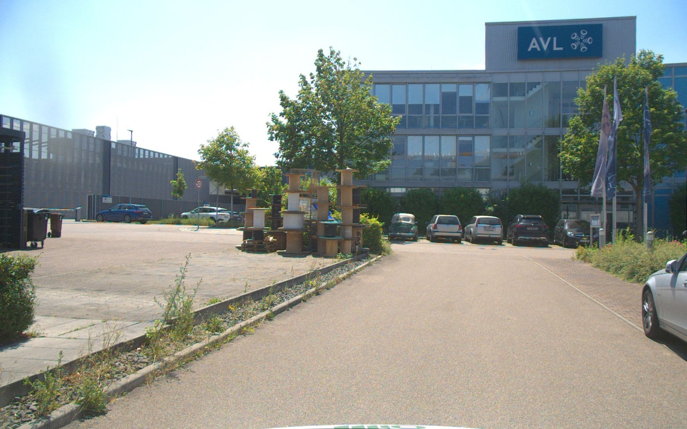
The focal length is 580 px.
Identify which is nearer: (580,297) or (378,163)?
(580,297)

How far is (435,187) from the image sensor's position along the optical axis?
137ft

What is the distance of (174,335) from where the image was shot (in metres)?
6.22

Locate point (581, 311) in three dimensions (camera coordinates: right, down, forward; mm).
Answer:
(3797, 1575, 9454)

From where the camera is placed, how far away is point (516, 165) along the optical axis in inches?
1695

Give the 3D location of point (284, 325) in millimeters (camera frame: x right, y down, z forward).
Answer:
(-929, 1559, 8285)

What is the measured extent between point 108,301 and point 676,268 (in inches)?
305

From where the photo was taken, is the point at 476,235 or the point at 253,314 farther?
the point at 476,235

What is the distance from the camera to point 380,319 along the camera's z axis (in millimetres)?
8726

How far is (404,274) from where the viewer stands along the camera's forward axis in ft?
50.3

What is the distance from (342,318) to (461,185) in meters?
33.7

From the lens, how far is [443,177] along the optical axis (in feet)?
137

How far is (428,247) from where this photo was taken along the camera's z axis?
27014 millimetres

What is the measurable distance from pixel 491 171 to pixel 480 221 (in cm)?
1058

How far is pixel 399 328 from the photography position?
8.11 m

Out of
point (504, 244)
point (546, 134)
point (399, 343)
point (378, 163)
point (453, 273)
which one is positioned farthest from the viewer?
point (546, 134)

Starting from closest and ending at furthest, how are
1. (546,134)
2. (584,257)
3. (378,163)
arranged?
(584,257) < (378,163) < (546,134)

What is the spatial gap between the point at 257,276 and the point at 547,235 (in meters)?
21.8

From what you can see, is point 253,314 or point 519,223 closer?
point 253,314

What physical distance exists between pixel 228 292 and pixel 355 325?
2.67 metres

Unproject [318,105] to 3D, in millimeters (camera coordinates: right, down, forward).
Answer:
(-1830, -5982, 34422)

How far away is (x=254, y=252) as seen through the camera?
19952 millimetres

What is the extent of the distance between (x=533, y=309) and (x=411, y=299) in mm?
2250
